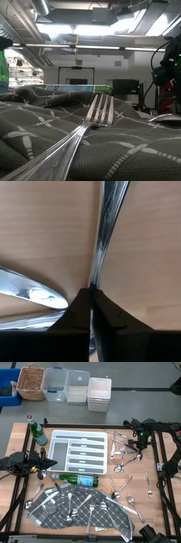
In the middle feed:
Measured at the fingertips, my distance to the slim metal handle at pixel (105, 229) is 4.6 cm.
